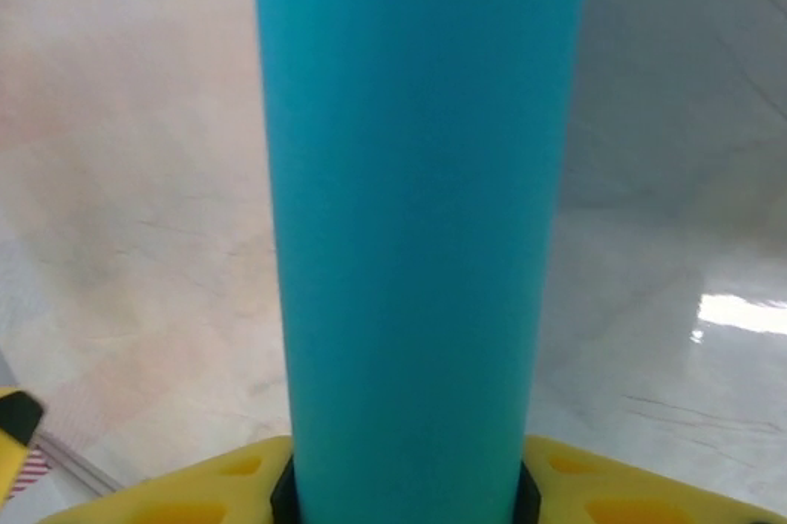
Where does the paper at (416, 183) lie vertically with respect to the gripper's line of approach, according to the wrist camera? Roughly is fine.
up by 54 millimetres
Estimate the distance between the camera and the paper at (416, 183). Roughly is fine.
54 millimetres
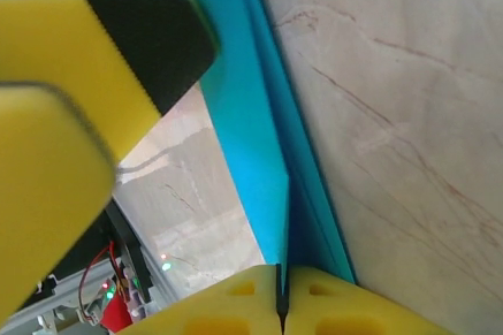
Where does the teal-blue paper plane at (248, 74) lie vertically with respect to the gripper's line of approach, according to the wrist camera? Roughly is fine.
up by 43 millimetres
Estimate the distance between the camera and the teal-blue paper plane at (248, 74). Roughly is fine.
84 millimetres
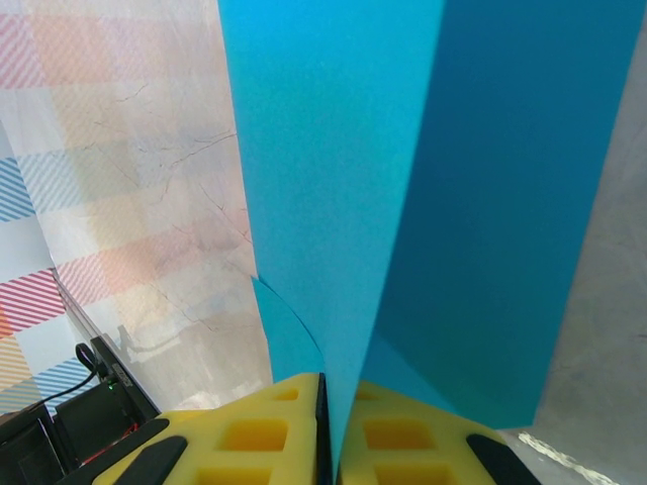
Where does the teal sheet at (334, 182) lie vertically with respect to the gripper's line of approach, according to the wrist camera? Roughly is fine.
up by 45 millimetres
Estimate the distance between the camera and the teal sheet at (334, 182). Roughly is fine.
90 millimetres
